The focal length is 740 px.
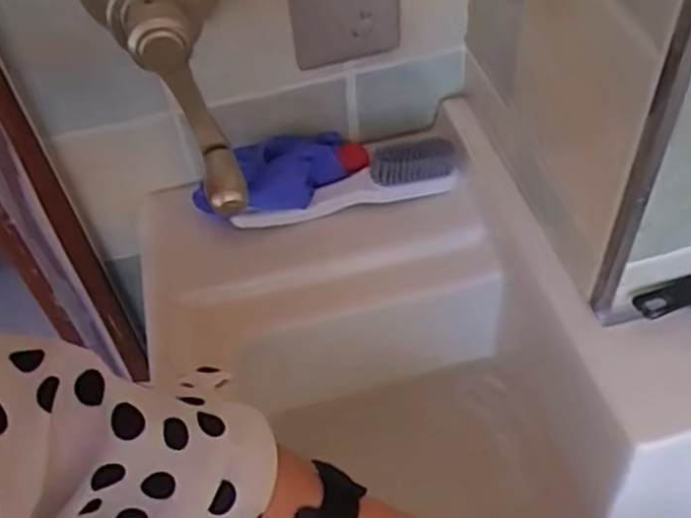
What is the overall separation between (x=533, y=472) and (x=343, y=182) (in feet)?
0.919

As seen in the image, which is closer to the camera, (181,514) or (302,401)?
(181,514)

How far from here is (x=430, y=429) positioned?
61.4 cm

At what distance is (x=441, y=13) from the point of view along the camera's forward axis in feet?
1.875

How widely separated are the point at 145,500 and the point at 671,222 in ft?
1.100

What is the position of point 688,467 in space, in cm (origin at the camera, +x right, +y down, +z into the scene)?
(22.1, 13.4, 47.8)

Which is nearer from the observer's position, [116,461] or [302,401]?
[116,461]

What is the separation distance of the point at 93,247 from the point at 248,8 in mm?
270

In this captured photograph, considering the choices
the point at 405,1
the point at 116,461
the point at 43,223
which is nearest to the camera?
the point at 116,461

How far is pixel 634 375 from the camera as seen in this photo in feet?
1.586

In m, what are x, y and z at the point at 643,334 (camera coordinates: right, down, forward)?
(0.197, 0.050, 0.490)

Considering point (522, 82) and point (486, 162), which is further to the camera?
point (486, 162)

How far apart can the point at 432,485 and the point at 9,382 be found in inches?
16.21

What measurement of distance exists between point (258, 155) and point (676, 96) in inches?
13.13

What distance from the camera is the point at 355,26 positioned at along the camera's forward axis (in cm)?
55.2

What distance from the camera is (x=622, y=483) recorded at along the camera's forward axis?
18.47 inches

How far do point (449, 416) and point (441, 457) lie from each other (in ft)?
0.122

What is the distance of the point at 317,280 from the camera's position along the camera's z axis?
0.597 meters

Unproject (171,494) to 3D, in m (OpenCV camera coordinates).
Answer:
(-0.076, 0.103, 0.322)

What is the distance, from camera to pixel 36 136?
0.555 meters

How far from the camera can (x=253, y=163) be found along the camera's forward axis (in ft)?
1.969

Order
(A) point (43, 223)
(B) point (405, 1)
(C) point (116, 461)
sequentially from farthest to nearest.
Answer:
(A) point (43, 223), (B) point (405, 1), (C) point (116, 461)

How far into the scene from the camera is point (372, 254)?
596mm
